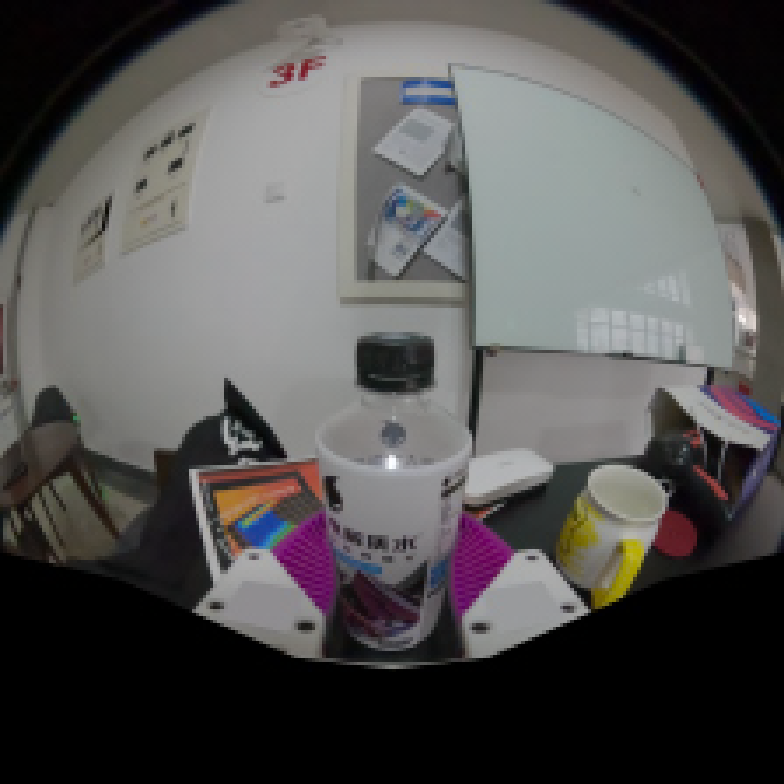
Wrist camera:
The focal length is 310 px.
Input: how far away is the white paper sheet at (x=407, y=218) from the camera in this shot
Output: 923 millimeters.
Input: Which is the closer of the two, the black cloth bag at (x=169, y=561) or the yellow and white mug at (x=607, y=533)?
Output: The yellow and white mug.
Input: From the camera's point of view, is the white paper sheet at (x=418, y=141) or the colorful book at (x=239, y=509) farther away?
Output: The white paper sheet.
